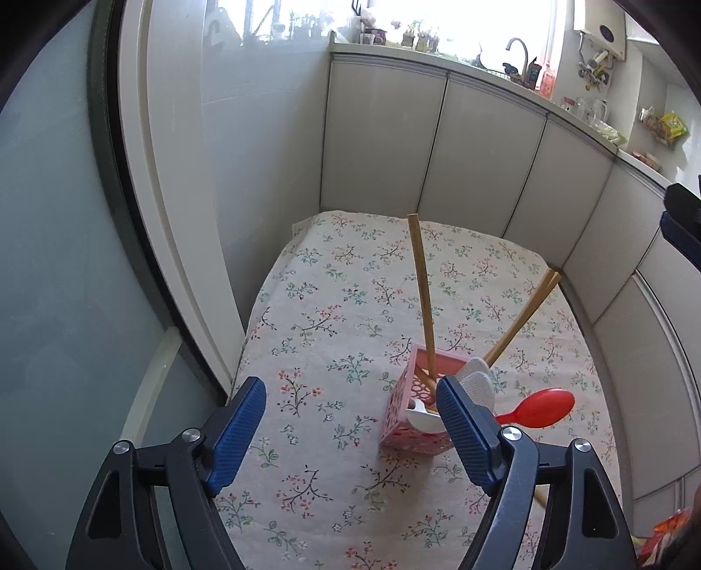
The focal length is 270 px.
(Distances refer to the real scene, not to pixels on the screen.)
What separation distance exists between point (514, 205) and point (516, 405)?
927 mm

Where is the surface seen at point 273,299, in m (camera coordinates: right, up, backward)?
(-0.110, 0.013, -0.366)

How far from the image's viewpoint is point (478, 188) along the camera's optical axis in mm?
898

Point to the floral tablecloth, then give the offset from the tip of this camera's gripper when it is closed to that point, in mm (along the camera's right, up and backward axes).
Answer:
[333,307], offset (-27, 36, -266)

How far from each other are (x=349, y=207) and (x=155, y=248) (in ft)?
3.364

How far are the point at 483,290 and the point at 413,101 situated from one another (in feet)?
2.367

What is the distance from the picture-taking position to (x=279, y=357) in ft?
1.053

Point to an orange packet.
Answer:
[670, 533]

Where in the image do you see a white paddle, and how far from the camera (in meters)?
(480, 379), 0.202 meters

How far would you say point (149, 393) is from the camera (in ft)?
0.496

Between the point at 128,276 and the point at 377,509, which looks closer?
the point at 128,276

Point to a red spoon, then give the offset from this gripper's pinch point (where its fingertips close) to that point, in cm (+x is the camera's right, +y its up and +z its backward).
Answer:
(541, 408), offset (13.2, -3.5, -1.4)

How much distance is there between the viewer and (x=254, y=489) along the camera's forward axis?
0.215 meters

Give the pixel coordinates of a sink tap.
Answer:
(526, 57)

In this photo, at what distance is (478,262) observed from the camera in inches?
20.54

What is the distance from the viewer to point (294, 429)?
0.267 metres

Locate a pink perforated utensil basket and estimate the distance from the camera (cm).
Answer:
(412, 441), 23.3 cm

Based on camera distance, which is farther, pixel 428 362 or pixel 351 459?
pixel 351 459

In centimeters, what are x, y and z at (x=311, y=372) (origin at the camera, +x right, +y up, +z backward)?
(-4.9, -7.7, -31.7)

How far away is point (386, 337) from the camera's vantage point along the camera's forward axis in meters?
0.373

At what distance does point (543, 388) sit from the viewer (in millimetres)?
329

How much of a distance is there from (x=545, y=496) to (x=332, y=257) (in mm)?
509

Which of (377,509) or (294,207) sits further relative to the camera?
(294,207)
